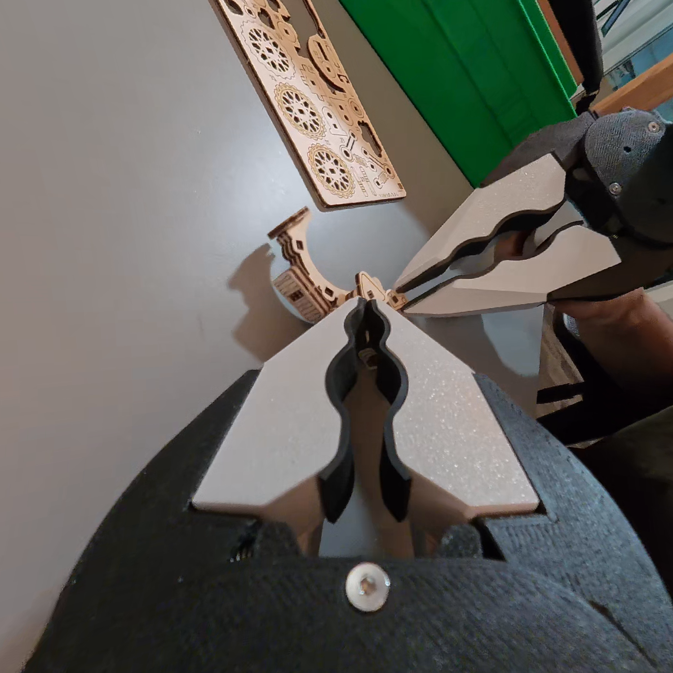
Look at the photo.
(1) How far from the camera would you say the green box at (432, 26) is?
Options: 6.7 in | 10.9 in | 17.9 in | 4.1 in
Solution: 10.9 in
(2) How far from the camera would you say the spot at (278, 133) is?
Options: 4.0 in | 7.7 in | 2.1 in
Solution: 7.7 in
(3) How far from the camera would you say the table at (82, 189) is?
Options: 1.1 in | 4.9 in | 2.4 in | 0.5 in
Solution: 4.9 in
